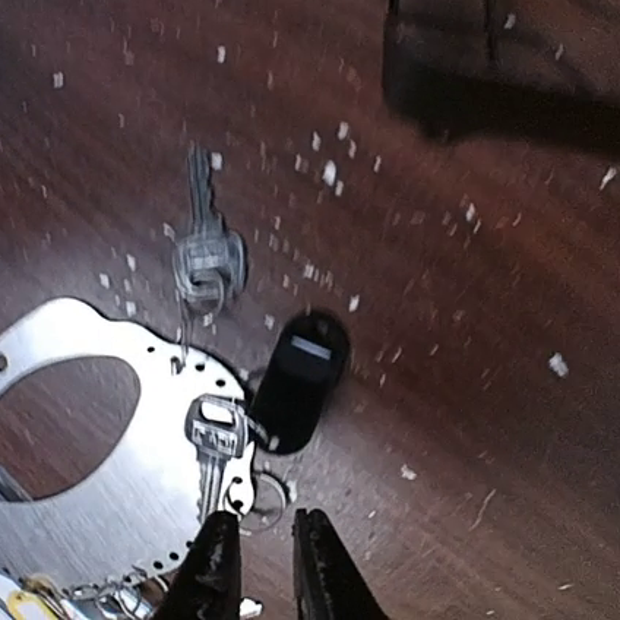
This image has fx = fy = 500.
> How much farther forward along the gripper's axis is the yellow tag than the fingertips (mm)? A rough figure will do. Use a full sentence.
To be level with the yellow tag, the gripper must still advance 38 mm.
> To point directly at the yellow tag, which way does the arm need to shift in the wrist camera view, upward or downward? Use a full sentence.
To point straight at the yellow tag, the robot's hand shifts in its camera picture down.
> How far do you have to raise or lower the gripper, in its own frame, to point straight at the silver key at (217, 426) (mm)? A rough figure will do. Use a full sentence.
For the arm to point straight at the silver key at (217, 426), its up/down shift in the tool frame is 32 mm down.
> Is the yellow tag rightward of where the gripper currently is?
No
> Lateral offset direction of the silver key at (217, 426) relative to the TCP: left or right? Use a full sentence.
To line up with the silver key at (217, 426), the gripper must shift left.
